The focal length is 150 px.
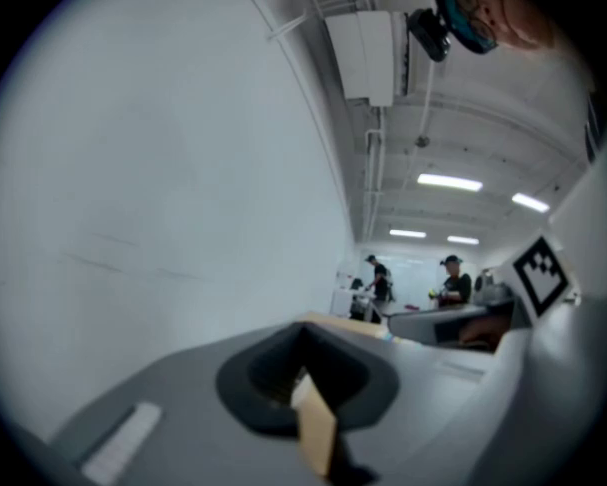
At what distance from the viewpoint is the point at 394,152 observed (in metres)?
2.444

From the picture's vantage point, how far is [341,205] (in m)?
2.183

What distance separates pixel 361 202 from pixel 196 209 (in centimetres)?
443.4

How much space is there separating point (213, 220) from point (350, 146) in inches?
113.32

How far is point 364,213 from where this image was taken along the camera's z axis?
362.1 centimetres

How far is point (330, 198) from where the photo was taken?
4.979 feet

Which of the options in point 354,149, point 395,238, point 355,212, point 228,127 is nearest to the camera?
point 228,127

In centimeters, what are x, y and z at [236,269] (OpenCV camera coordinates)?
(-21.8, 8.6, 46.0)

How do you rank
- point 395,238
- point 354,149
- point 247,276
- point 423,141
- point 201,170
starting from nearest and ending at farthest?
point 201,170
point 247,276
point 423,141
point 354,149
point 395,238

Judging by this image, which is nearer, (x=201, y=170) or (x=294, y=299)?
(x=201, y=170)

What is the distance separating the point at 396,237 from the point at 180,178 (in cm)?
628.1

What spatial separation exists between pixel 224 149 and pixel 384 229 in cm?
610.1

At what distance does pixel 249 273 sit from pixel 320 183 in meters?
0.955

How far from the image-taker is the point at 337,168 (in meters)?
1.924

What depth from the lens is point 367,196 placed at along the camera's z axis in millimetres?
2813

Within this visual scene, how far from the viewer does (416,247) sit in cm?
487.0

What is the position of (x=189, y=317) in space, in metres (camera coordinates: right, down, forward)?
(-0.293, 0.190, 0.306)

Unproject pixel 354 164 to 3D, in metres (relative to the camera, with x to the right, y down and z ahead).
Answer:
(1.077, -1.666, 2.912)

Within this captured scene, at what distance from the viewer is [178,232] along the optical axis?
0.281 metres

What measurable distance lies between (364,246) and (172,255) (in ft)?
19.958

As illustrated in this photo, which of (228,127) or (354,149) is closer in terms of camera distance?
(228,127)

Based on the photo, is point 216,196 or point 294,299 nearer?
point 216,196

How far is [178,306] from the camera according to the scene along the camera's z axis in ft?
0.920
